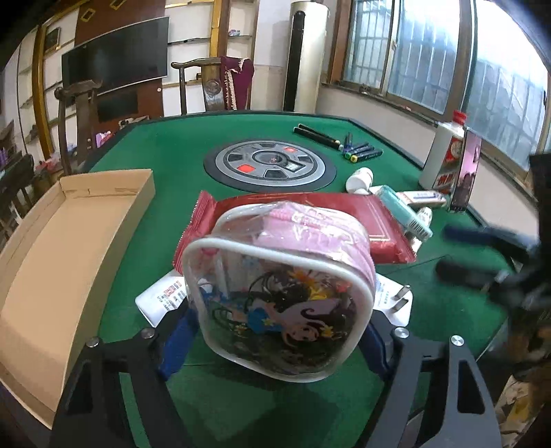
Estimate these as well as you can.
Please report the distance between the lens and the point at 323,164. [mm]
446 mm
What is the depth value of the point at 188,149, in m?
0.477 m
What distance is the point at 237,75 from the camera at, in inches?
40.1 in
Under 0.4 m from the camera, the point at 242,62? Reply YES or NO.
NO
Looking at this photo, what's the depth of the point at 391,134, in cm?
124.1 cm
